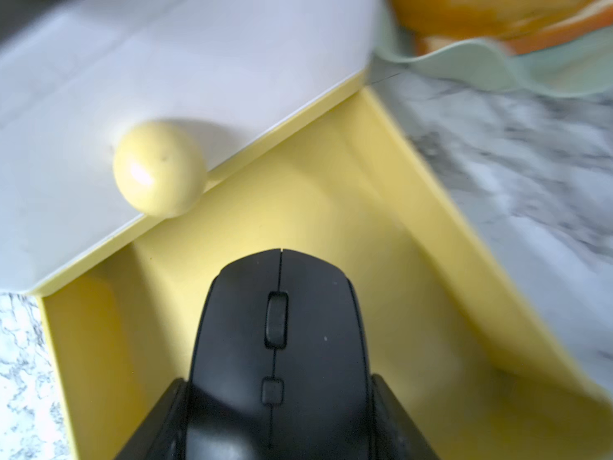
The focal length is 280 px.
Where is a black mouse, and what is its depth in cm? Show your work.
Pixel: (280, 407)
Endpoints: (190, 372), (369, 372)
Apparent size = 369 − 190 = 179 px
Real size ≈ 5.2 cm
Depth = focal length × real size ÷ apparent size = 280 × 5.2 ÷ 179 = 8.1 cm
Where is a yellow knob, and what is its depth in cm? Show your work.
Pixel: (159, 160)
Endpoints: (130, 203), (188, 136)
Apparent size = √((188 − 130)² + (203 − 136)²) = 89 px
Real size ≈ 2.4 cm
Depth = focal length × real size ÷ apparent size = 280 × 2.4 ÷ 89 = 7.6 cm
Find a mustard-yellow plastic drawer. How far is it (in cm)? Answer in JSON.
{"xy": [341, 197], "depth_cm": 18.3}
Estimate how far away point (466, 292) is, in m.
0.14
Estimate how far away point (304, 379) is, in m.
0.08
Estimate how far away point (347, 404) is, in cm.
7.7
